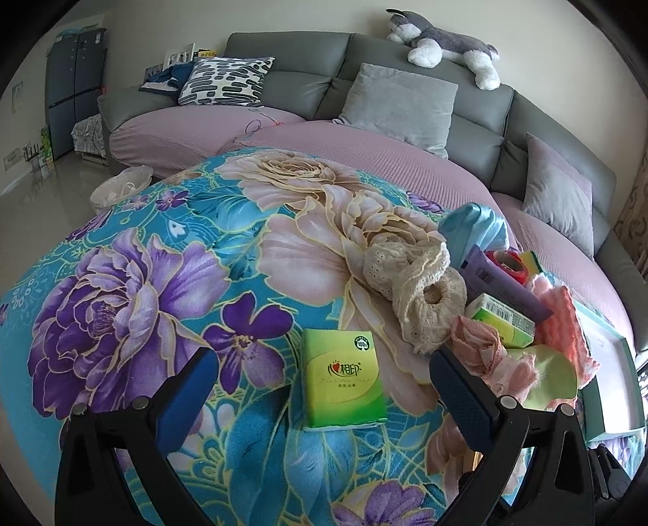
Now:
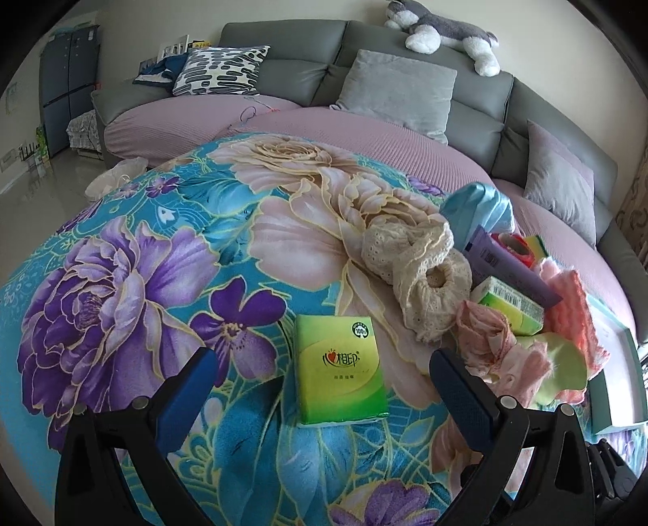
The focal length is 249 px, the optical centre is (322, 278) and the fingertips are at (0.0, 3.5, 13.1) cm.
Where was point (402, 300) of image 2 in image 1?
[400, 316]
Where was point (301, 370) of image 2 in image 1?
[307, 379]
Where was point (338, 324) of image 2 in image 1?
[341, 338]
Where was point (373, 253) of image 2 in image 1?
[374, 270]
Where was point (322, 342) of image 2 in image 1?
[327, 354]
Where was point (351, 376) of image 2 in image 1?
[353, 384]
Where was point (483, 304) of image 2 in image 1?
[476, 320]
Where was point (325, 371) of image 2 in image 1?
[329, 380]
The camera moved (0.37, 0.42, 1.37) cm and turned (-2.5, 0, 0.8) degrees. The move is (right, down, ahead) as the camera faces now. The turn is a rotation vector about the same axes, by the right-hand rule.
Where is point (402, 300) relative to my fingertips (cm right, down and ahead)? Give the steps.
Match in image 1: (400, 316)
Lens distortion: small
Corrected for the turn = (400, 316) rotated by (2.5, 0, -0.8) degrees = (400, 304)
Disparity in y = 304 - 300 = 4 px, too small to triangulate
Estimated depth ≈ 17.4 cm
Right of the camera ≈ 5.8 cm
Down from the camera ≈ 1.6 cm
Offset = (right, down, depth) - fingertips = (5.8, 1.6, 17.4) - (0.0, 3.5, 13.1) = (5.8, -1.9, 4.3) cm
Is that point where the fingertips would close? no
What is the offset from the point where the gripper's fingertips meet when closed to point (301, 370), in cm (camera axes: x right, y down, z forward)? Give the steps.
Match in image 1: (307, 379)
Lens distortion: small
Corrected for the turn = (307, 379) rotated by (2.5, 0, -0.8) degrees = (309, 367)
Disparity in x = 309 - 301 = 8 px, too small to triangulate
Estimated depth ≈ 12.0 cm
Right of the camera ≈ -1.1 cm
Down from the camera ≈ 4.7 cm
Offset = (right, down, depth) - fingertips = (-1.1, 4.7, 12.0) - (0.0, 3.5, 13.1) = (-1.1, 1.2, -1.1) cm
Is that point where the fingertips would close? yes
